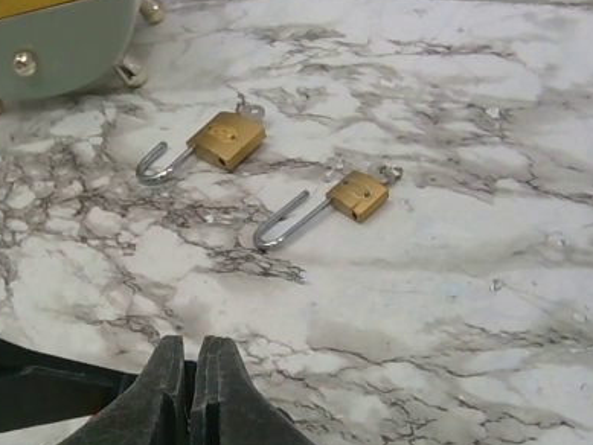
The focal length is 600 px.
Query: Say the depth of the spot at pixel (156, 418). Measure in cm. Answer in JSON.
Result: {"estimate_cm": 8.8}
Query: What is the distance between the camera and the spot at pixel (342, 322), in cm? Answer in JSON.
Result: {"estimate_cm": 32.6}
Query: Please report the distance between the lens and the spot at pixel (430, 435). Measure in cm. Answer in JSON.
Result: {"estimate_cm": 27.3}
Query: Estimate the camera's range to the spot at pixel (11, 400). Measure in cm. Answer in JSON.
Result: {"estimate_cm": 17.1}
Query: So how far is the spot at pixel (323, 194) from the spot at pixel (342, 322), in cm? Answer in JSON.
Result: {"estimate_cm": 10.5}
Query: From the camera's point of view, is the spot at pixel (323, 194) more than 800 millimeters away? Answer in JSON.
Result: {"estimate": false}
